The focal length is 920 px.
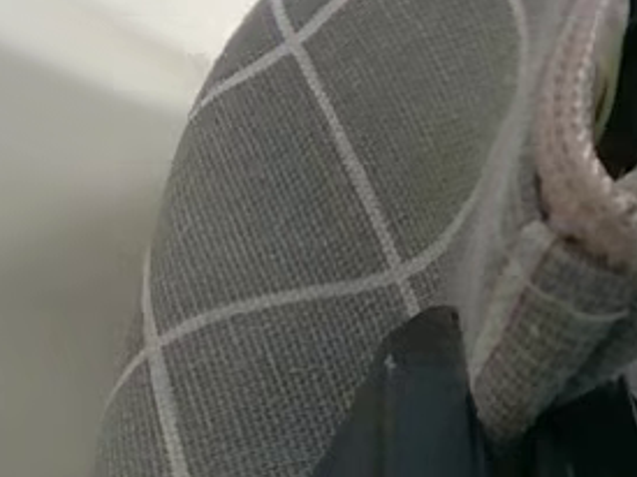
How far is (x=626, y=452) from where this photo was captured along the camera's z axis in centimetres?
6.3

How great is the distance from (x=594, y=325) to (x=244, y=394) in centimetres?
5.9

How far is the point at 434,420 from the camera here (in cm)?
6.5

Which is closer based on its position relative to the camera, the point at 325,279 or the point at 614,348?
the point at 614,348

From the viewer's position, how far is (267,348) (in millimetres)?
115

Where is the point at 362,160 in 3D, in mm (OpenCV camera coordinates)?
(6, -11, 128)

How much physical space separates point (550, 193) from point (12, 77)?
19.4 centimetres

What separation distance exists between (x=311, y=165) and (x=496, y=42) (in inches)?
1.22

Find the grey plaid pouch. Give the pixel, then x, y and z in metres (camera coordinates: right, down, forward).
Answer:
[343, 184], at (0.004, -0.007, 0.127)

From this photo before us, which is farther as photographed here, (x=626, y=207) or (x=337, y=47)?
(x=337, y=47)

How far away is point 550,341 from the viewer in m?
0.06

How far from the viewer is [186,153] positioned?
0.491 ft

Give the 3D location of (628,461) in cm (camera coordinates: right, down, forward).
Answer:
(2.2, 1.6, 6.2)

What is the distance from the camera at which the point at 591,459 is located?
62 millimetres

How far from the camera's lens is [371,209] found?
12.4cm

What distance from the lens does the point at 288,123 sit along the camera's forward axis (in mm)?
136
